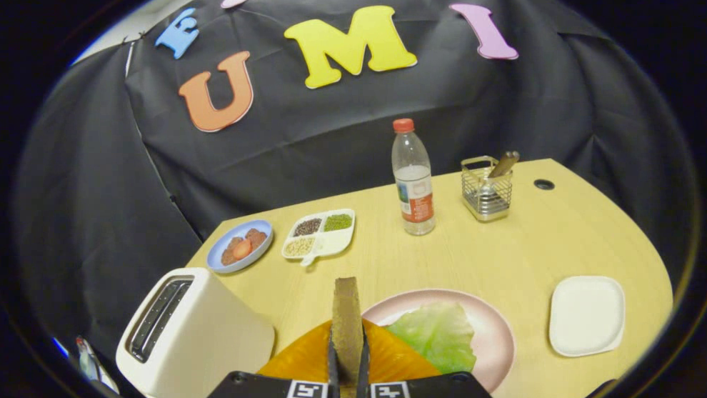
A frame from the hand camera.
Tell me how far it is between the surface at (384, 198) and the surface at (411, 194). Best guess: 22.7 cm.
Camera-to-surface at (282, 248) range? The surface at (282, 248) sits about 51.0 cm away.
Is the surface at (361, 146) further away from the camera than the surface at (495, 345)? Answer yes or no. yes
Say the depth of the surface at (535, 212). Maybe 37.9 cm.
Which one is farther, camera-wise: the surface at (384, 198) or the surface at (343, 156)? That would be the surface at (343, 156).
